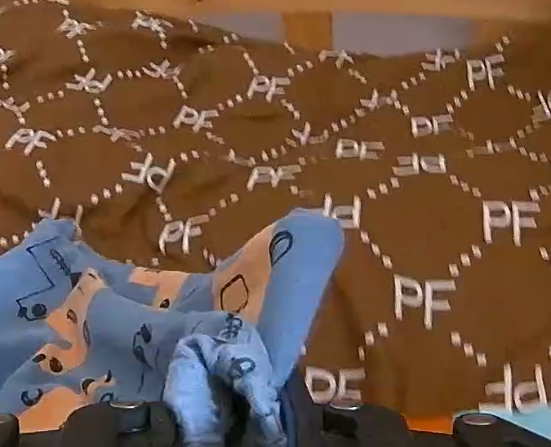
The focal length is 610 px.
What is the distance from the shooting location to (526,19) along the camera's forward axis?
51.8cm

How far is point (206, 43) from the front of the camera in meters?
0.560

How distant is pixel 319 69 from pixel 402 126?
0.363ft

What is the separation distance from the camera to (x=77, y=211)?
0.403 metres

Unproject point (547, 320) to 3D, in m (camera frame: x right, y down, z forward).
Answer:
(0.140, 0.049, 0.287)

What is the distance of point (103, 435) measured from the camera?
82mm

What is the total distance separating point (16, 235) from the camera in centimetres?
39.6

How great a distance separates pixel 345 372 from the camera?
0.934 feet

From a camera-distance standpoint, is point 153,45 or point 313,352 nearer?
point 313,352

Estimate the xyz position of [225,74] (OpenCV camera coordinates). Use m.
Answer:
(-0.044, -0.134, 0.537)

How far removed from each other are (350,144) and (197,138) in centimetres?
12.4

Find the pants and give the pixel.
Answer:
[108,322]

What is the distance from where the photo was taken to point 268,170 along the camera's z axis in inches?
16.52

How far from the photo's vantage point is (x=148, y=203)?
1.357ft

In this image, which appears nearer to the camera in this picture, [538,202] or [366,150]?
[538,202]

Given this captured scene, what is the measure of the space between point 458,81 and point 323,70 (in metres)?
0.124

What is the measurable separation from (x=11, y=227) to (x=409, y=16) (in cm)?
40.1
